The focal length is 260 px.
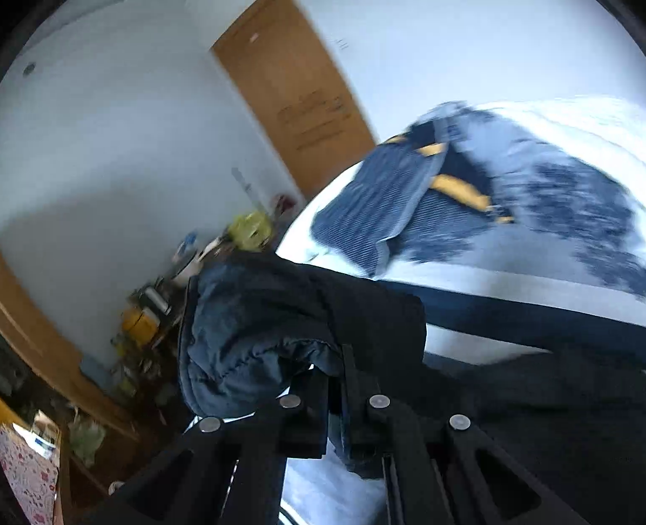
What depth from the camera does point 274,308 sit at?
0.121 meters

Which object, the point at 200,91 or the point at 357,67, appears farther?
the point at 200,91

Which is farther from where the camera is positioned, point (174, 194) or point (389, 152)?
point (174, 194)

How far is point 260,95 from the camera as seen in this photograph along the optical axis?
1895 millimetres

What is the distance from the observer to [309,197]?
2.565m

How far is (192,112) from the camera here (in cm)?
164.9

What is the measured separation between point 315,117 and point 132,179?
57.15 inches

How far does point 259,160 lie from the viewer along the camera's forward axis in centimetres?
220.3

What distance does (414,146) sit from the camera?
692mm

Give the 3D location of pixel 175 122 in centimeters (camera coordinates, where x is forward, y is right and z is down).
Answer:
(155.6, -114.4, -110.9)

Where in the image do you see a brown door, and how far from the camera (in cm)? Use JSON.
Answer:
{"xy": [292, 91], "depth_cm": 174.0}

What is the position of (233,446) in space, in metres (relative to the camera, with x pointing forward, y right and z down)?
(0.062, -0.029, 0.057)

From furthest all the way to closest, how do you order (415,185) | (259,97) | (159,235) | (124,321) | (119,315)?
(259,97), (159,235), (119,315), (124,321), (415,185)

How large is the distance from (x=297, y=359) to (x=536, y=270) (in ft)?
1.952

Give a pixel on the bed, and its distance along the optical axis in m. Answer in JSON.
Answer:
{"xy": [410, 187], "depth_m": 0.659}

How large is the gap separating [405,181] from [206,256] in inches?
48.50

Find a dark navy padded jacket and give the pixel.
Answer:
(250,322)

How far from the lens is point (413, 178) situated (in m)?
0.659

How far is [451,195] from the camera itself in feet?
2.033

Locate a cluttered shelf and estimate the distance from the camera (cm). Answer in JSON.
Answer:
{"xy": [149, 314], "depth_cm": 110.2}

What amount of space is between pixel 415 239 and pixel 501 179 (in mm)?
312
